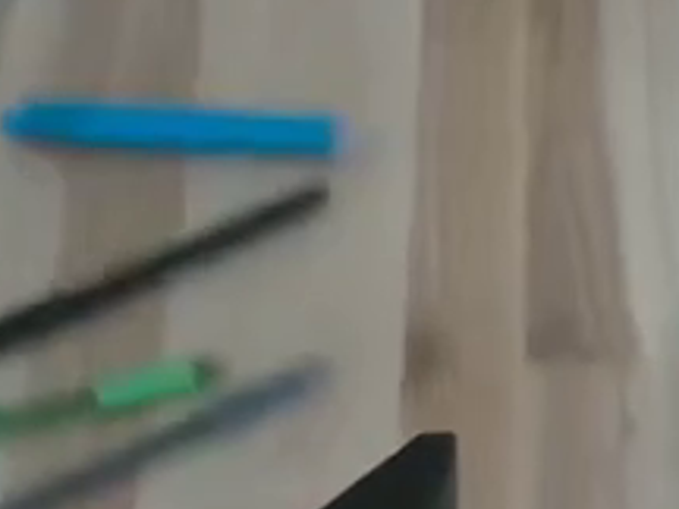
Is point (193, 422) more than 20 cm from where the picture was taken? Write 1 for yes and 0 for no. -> 1
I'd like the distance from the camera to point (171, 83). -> approximately 43.8 cm
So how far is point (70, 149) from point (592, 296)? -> approximately 21.6 cm
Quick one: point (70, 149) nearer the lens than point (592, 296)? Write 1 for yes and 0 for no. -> 0
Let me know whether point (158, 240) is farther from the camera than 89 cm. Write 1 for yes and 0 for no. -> 0
